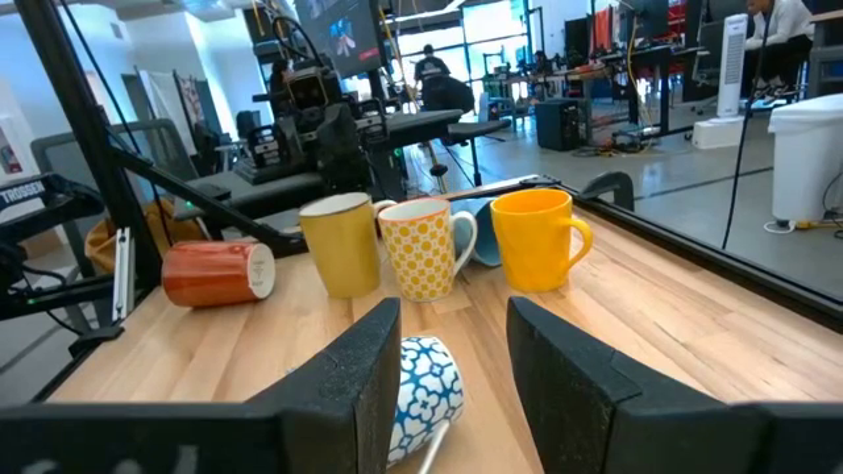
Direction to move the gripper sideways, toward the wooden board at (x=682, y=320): right.
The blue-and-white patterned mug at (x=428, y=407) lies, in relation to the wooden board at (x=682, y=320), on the left side of it in the image.
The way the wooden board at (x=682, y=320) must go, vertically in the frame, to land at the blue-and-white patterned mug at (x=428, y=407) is down.
